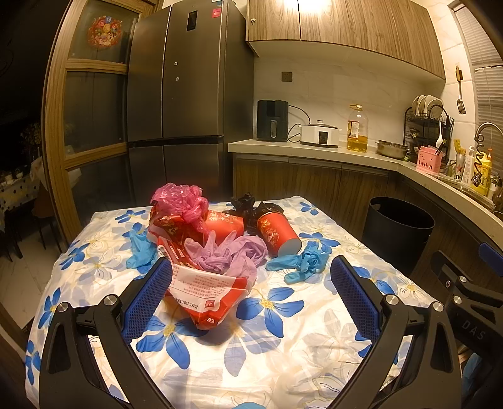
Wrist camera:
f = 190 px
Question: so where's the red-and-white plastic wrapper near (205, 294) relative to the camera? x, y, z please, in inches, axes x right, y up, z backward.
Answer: (-2.1, -4.2, -8.4)

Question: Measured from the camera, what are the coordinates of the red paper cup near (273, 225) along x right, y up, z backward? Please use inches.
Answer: (1.8, -1.5, -14.7)

